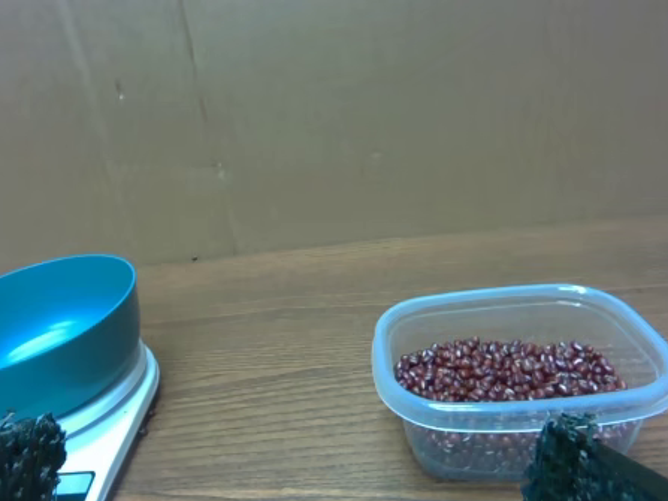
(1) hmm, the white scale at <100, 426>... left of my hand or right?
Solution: That's left.
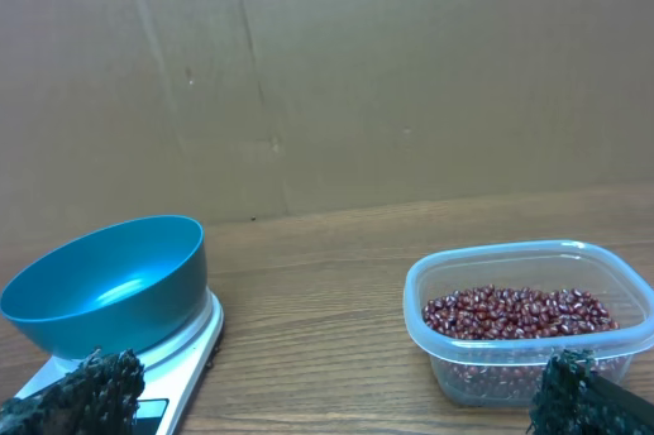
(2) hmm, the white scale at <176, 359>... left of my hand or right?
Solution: That's left.
